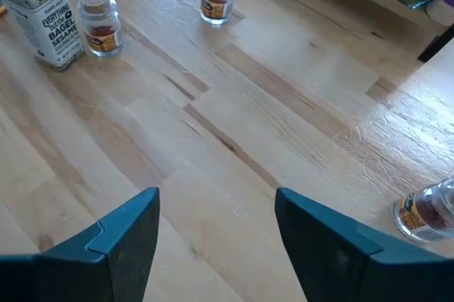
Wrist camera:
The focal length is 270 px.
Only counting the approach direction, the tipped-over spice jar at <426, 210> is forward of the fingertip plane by 0.09 m.
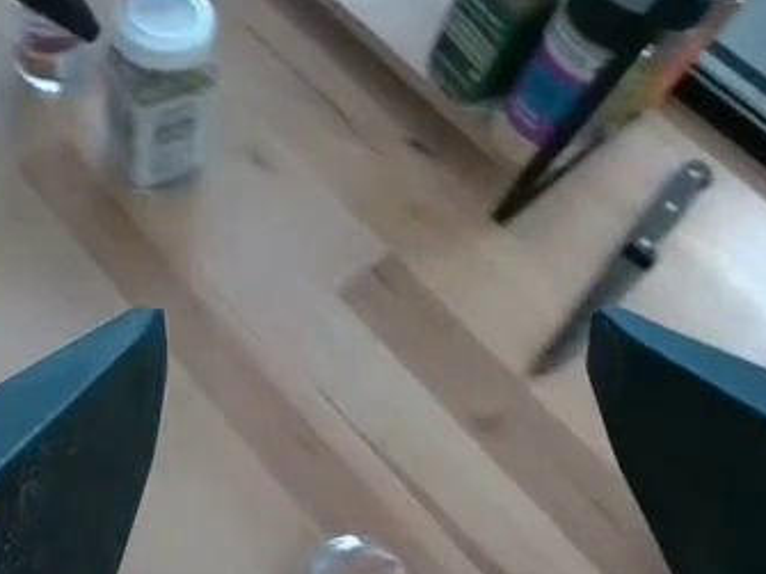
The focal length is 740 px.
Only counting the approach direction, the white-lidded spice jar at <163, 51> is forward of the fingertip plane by 0.22 m.
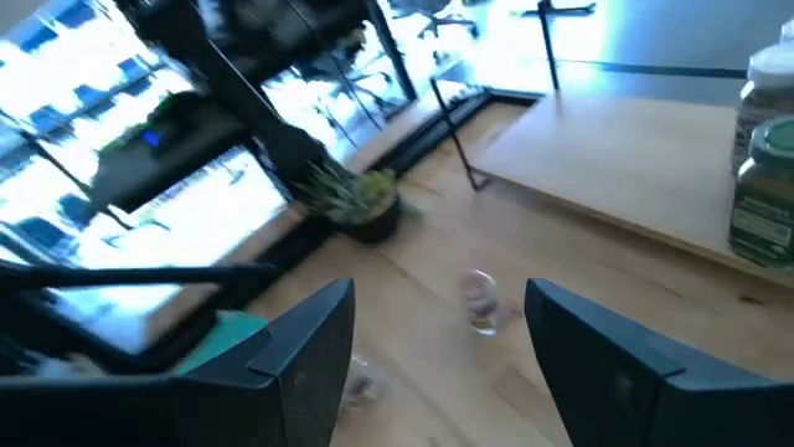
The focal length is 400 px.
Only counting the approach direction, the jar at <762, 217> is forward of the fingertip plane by 0.17 m.
